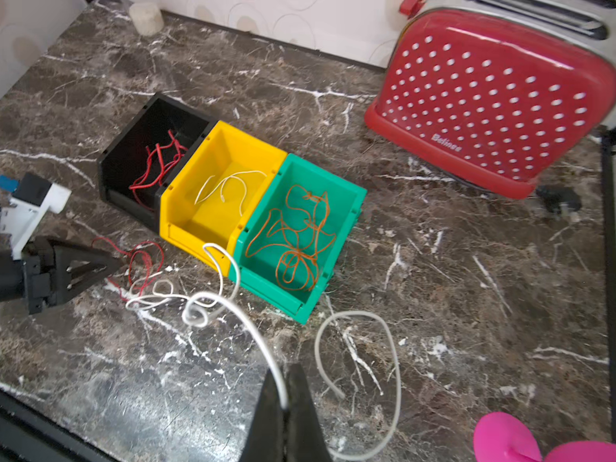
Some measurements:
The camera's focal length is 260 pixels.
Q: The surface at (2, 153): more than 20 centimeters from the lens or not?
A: yes
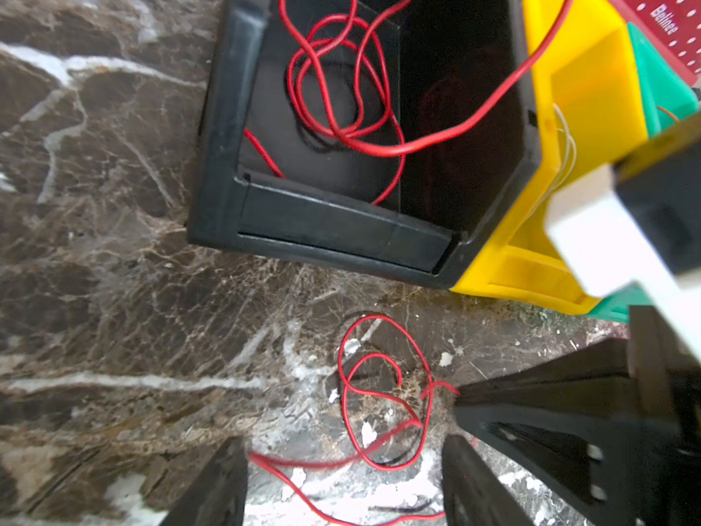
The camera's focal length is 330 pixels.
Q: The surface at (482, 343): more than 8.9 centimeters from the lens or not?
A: yes
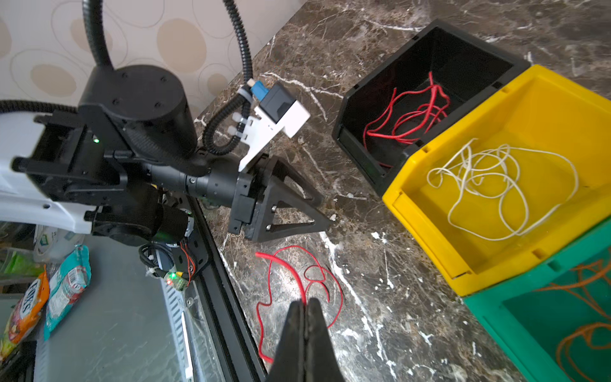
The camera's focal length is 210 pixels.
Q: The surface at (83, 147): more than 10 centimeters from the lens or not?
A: yes
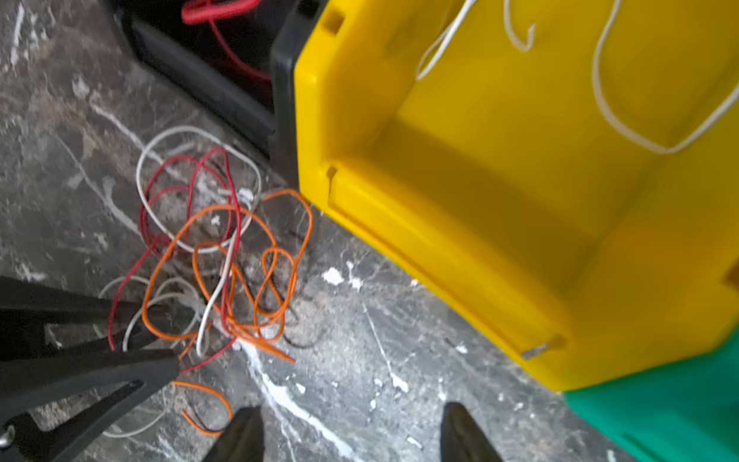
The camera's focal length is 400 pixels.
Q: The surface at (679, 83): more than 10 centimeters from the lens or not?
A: yes
